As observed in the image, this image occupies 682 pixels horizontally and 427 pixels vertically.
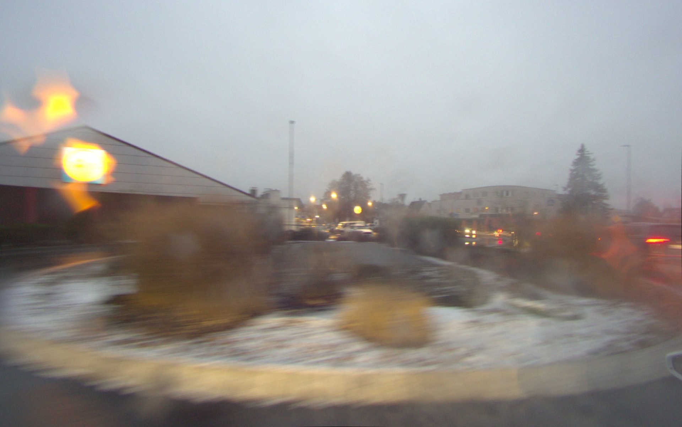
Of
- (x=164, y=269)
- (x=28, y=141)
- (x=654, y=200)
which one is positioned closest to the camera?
(x=164, y=269)

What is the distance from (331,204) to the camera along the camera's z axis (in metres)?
60.5

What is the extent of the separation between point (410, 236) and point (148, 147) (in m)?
25.2

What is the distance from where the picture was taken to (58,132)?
24.9m

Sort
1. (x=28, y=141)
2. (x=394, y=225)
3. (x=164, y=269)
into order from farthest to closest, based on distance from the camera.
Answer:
(x=28, y=141), (x=394, y=225), (x=164, y=269)

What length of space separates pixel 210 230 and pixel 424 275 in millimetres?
3160

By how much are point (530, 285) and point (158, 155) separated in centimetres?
2891

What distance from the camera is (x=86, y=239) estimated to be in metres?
18.6

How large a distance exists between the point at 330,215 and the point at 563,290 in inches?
2138

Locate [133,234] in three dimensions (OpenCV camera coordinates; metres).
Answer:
(-2.74, 0.23, 4.56)

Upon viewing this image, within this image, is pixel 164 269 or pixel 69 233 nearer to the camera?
pixel 164 269

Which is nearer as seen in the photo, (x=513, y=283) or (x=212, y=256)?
(x=212, y=256)

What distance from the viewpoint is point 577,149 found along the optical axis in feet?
190

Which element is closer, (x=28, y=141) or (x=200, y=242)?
(x=200, y=242)

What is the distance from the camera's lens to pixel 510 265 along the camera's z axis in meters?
6.00

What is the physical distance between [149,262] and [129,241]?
43cm

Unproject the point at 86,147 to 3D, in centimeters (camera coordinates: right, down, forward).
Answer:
(-1875, -479, 2545)

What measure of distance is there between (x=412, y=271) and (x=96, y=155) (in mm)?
28353

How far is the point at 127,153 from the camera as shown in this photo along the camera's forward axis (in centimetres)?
2678

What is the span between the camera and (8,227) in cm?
1559

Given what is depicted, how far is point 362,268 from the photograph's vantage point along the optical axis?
5.63 m

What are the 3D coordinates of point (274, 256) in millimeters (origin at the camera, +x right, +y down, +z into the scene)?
(-987, 555, 4978)

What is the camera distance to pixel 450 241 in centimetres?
961
